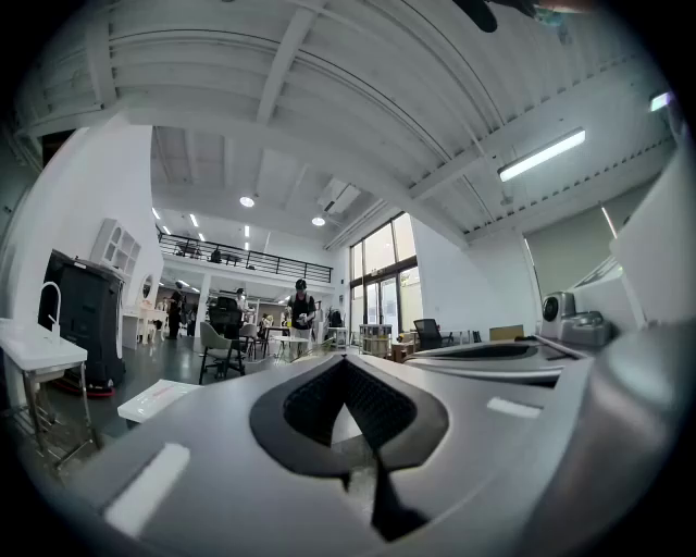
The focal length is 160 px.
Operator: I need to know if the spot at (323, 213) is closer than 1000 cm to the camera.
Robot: yes
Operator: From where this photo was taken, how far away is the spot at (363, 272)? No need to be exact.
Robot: 615 cm
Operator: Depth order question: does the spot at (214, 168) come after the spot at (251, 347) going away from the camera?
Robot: yes
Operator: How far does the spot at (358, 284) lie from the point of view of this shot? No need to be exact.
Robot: 624 cm
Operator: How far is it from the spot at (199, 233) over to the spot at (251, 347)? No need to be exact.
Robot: 640 cm
